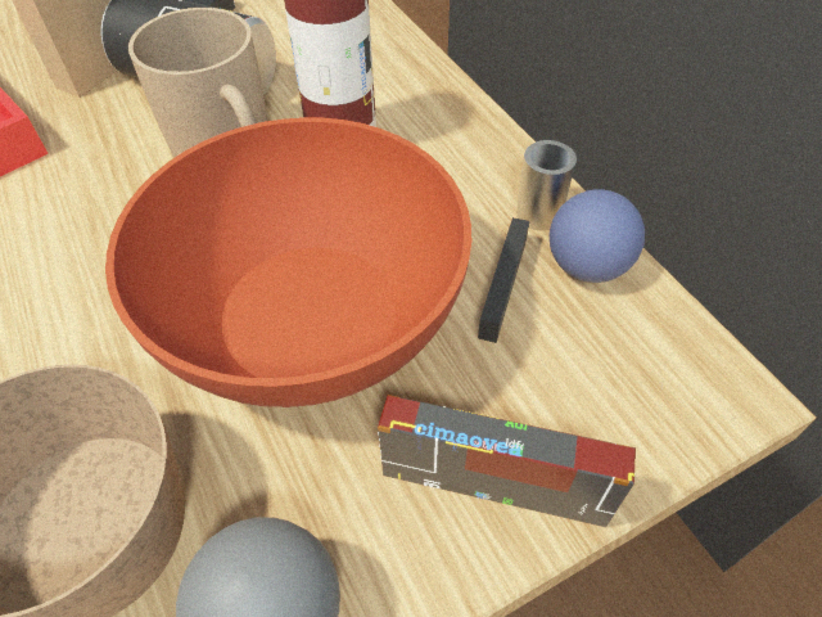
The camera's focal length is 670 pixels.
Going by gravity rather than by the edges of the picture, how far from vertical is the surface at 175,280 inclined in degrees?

34°

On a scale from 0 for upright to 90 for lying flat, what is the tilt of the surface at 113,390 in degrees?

7°

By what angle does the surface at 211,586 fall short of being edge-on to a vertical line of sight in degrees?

67°

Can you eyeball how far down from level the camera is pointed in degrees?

53°

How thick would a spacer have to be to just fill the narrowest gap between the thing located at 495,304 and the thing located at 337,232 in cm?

2.6 cm

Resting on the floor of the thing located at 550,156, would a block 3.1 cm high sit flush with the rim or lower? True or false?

true

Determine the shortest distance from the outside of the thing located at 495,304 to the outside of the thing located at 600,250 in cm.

1.5 cm

